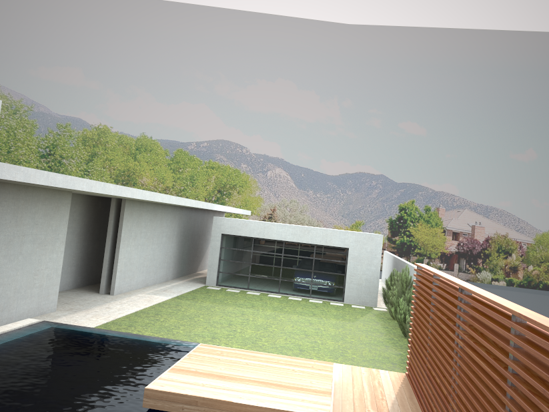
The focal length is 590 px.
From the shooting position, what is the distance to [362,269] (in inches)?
917

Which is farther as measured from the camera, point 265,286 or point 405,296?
point 265,286

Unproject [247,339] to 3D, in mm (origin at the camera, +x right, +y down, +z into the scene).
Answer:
(-626, 3087, 13914)

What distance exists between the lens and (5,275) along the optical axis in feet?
39.7

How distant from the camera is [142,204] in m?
19.8

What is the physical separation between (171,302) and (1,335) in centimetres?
936

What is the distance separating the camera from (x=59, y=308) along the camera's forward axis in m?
14.9

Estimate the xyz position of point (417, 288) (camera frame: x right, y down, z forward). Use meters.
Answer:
(2.15, 1.23, 9.05)

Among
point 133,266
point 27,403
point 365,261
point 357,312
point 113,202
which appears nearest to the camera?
point 27,403

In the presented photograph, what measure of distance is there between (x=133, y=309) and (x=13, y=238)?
15.6 feet

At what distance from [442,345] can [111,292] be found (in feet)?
43.8

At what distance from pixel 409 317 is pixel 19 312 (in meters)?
9.25

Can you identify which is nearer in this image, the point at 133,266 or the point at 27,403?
the point at 27,403

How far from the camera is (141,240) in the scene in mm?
20178

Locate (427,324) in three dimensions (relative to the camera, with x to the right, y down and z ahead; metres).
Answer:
(1.98, 1.52, 7.83)

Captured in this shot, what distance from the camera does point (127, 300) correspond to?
17485 mm

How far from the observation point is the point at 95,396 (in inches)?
264

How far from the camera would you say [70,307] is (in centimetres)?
1526

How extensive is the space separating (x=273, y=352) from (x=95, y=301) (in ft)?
20.9

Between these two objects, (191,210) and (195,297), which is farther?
(191,210)

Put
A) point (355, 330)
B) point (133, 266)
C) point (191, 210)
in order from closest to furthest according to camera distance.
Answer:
point (355, 330) < point (133, 266) < point (191, 210)

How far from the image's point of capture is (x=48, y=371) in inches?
293

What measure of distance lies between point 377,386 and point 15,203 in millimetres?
8106
